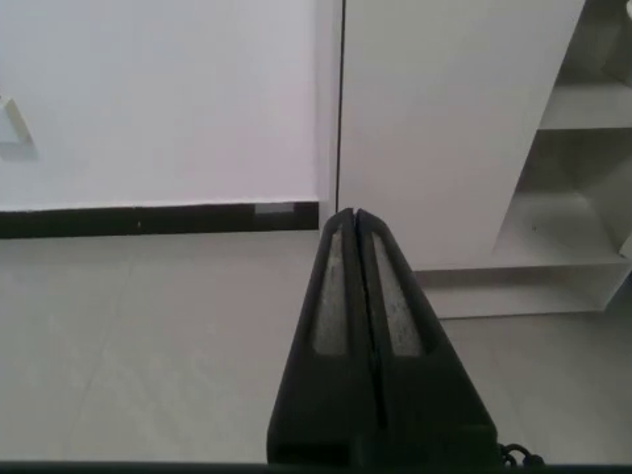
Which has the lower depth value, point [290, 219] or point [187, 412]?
Point [187, 412].
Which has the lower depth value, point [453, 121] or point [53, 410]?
Point [453, 121].
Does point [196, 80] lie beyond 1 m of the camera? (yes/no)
No.
